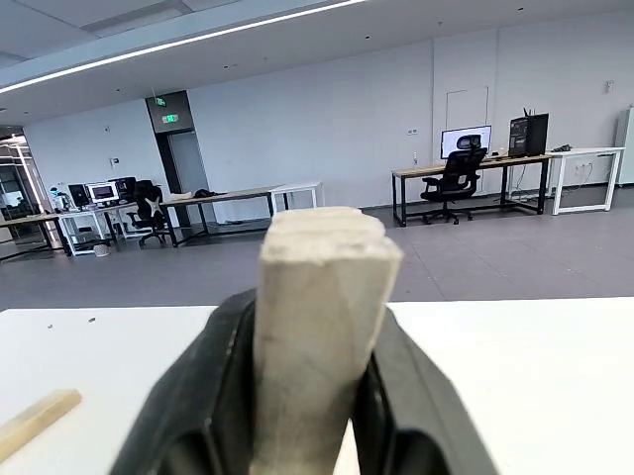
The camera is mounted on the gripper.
Can you tell how far the point at (x=479, y=448) is from the camera? -> 0.053m
Which of the two, the point at (x=269, y=339) or the point at (x=621, y=412), is further from the camera? -> the point at (x=621, y=412)
Estimate how far from the lens the point at (x=248, y=371) is. -> 0.065m
So how far away from us is the point at (x=362, y=373) in this picture? -> 0.063m
How far into the scene is the point at (x=222, y=342), counting from the camera? -> 0.064m
Compute the depth of the point at (x=108, y=358) in camera coordinates. -> 0.405m
If I drew a straight line from the point at (x=222, y=342) to the point at (x=248, y=371), how long would it be? -> 0.008m
